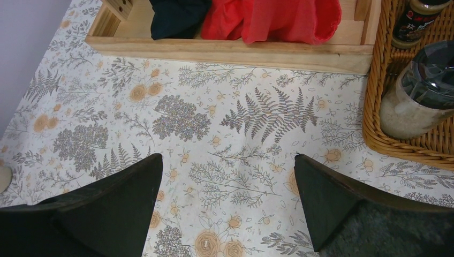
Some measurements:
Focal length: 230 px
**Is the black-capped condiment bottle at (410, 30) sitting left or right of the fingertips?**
right

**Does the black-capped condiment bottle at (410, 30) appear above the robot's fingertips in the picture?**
Yes

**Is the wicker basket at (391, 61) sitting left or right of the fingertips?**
right

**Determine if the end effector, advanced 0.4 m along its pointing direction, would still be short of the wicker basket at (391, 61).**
No

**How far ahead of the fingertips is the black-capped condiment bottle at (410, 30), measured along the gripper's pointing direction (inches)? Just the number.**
8.4

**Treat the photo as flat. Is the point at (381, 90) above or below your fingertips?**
Above

